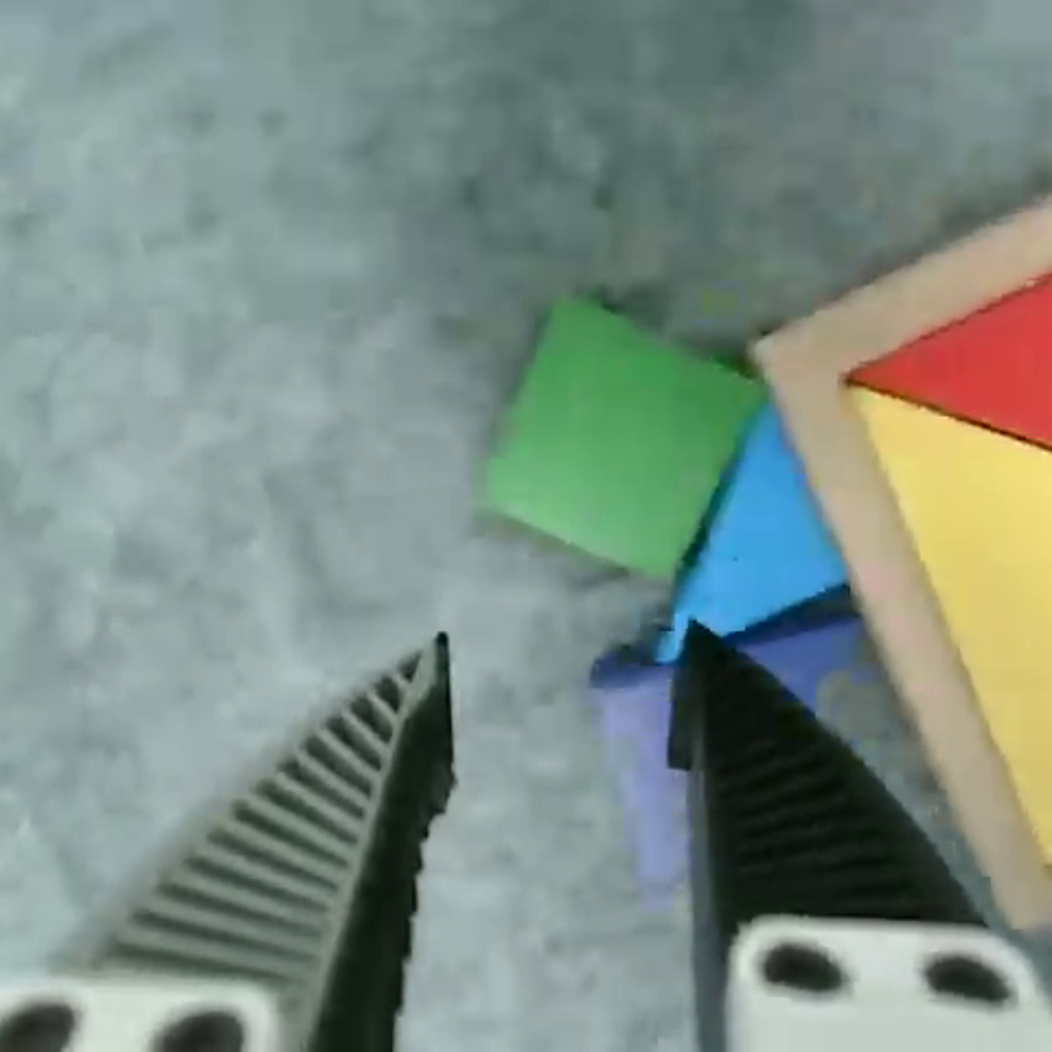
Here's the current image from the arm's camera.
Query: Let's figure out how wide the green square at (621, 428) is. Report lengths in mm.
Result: 35 mm
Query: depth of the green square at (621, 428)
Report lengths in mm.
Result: 158 mm
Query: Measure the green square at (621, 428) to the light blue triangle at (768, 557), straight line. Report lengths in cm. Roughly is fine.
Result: 3 cm
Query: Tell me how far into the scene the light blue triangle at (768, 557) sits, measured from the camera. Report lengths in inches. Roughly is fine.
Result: 6 in
